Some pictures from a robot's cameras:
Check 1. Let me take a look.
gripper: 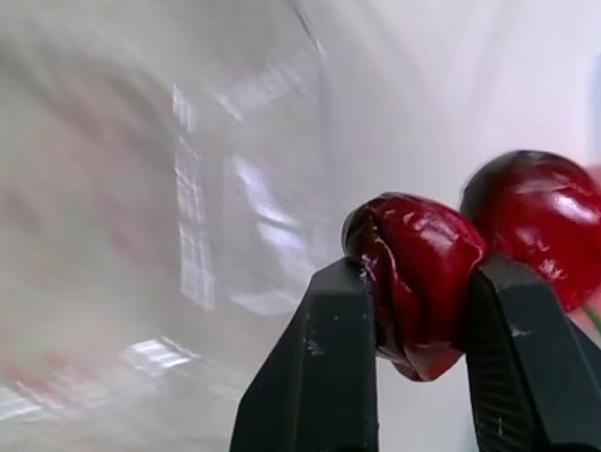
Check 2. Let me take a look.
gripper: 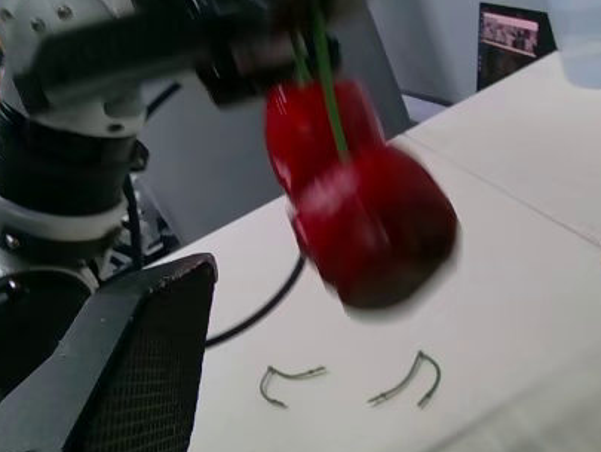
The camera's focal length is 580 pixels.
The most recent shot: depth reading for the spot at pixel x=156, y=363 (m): 0.075
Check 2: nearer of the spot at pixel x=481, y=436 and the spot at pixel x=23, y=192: spot at pixel x=23, y=192
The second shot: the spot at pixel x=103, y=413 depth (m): 0.063
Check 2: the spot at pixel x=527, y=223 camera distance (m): 0.466
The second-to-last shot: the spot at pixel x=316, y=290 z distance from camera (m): 0.079
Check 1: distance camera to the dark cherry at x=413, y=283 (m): 0.084
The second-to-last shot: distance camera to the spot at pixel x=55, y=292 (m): 0.218
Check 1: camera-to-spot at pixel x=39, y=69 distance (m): 0.218
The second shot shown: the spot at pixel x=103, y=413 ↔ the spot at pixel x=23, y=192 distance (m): 0.226
